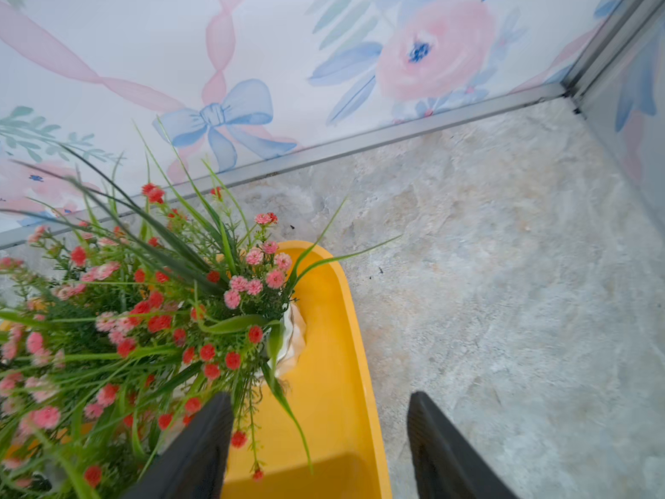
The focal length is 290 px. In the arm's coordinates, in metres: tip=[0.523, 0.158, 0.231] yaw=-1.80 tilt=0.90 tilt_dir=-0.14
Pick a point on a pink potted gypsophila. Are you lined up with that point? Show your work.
Pink potted gypsophila: pixel (87, 398)
Spot straight below the gripper: (346, 394)
Offset right in the image ≈ -0.143 m
Offset up in the image ≈ -0.002 m
Image right, in the arm's axes = (cos(yaw), sin(yaw)) = (cos(-1.80), sin(-1.80)) = (-0.227, -0.974)
Image up, in the arm's axes = (-sin(yaw), cos(yaw)) = (0.974, -0.227)
Move = offset right × image right + offset up × image up = -0.143 × (-0.227, -0.974) + (-0.002) × (0.974, -0.227) = (0.031, 0.140) m
Target = tip + move = (0.523, 0.158) + (0.031, 0.140) = (0.554, 0.298) m
Distance to move = √(0.031² + 0.140²) = 0.143 m
Lined up (within 0.02 m)? 0.143 ≥ 0.02, so no
